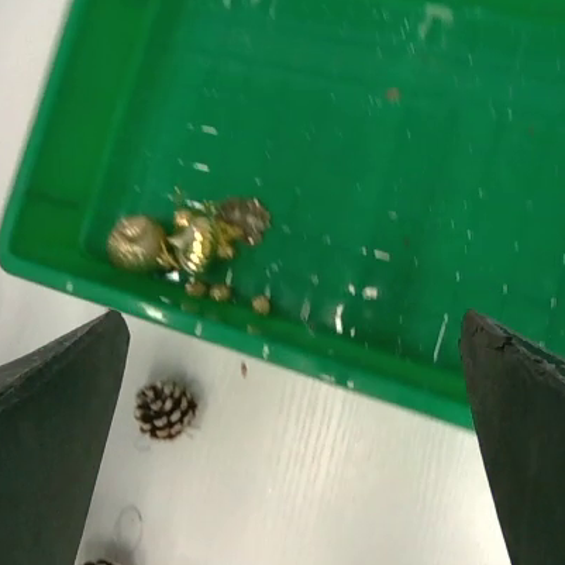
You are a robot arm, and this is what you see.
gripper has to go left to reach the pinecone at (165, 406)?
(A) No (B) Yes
B

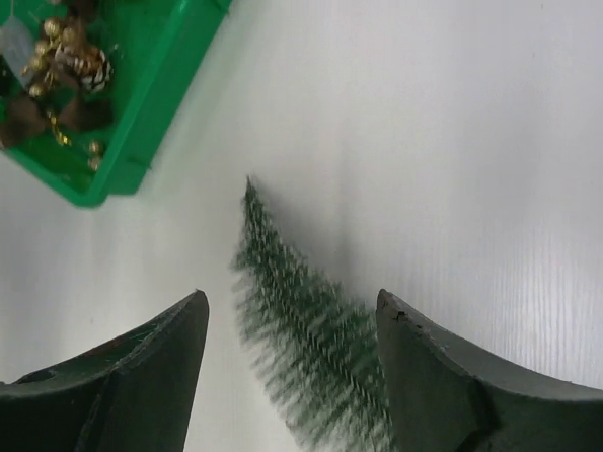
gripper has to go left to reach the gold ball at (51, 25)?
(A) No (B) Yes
B

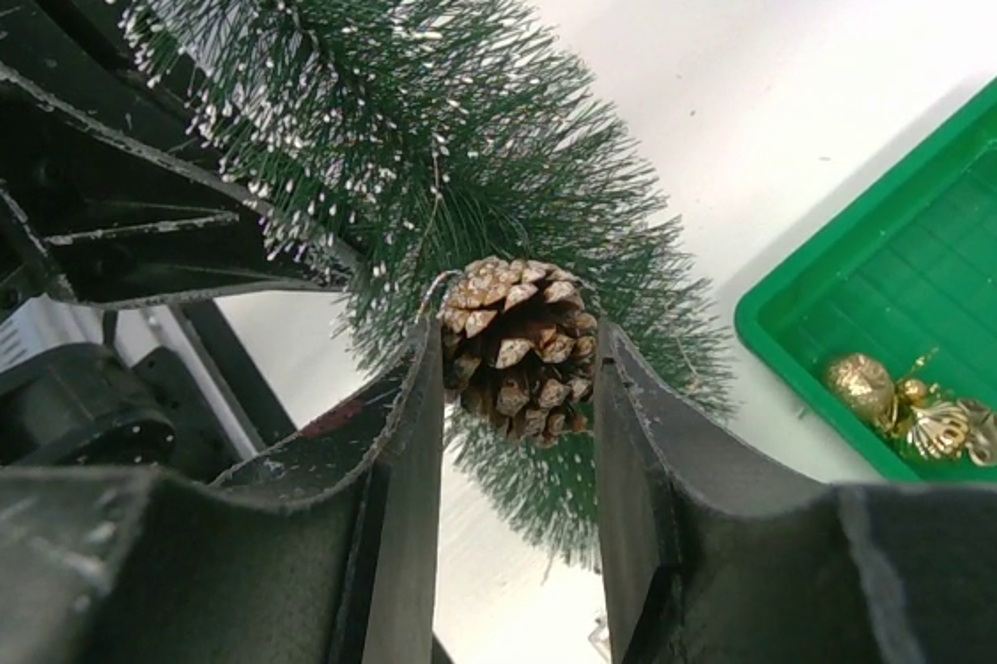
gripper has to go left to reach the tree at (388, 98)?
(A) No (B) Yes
B

